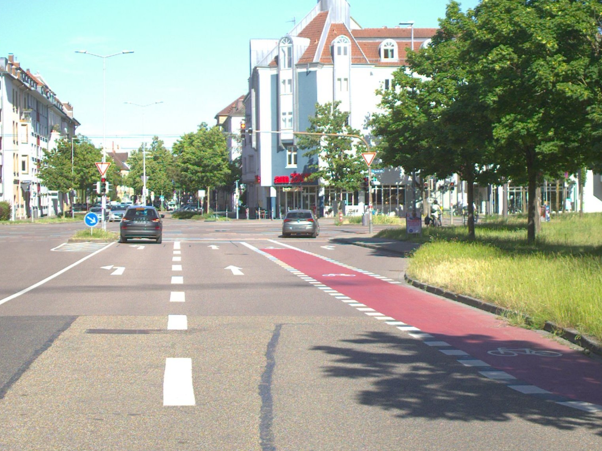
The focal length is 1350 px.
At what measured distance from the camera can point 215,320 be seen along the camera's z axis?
1836 cm

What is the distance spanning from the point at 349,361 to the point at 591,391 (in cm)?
283

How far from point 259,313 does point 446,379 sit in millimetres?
7801

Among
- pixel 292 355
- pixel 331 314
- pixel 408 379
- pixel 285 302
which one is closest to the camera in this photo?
pixel 408 379

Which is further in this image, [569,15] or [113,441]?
[569,15]

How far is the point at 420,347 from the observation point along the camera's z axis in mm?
15059

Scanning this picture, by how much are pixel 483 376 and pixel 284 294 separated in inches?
483

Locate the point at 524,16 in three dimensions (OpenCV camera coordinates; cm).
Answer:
(600, -557, 3619)

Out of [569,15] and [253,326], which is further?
[569,15]

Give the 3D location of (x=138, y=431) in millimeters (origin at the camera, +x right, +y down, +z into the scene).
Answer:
(-1121, 1412, 9325)

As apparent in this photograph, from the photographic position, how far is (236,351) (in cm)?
1452

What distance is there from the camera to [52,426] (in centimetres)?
956

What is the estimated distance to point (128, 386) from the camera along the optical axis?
11.7 m

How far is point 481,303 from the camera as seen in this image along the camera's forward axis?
22.5 meters

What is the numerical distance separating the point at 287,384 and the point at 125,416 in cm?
217

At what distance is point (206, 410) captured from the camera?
10426 mm

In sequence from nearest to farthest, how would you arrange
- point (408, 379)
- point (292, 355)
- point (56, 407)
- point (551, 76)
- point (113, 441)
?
point (113, 441)
point (56, 407)
point (408, 379)
point (292, 355)
point (551, 76)

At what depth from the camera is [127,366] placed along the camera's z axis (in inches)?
514

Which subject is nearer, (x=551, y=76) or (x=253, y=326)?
(x=253, y=326)

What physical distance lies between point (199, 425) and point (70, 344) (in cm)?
568

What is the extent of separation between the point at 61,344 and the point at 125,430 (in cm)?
591

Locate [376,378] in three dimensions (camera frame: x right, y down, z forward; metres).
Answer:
(0.69, 1.39, 12.37)

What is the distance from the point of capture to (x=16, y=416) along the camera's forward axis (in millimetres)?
9990
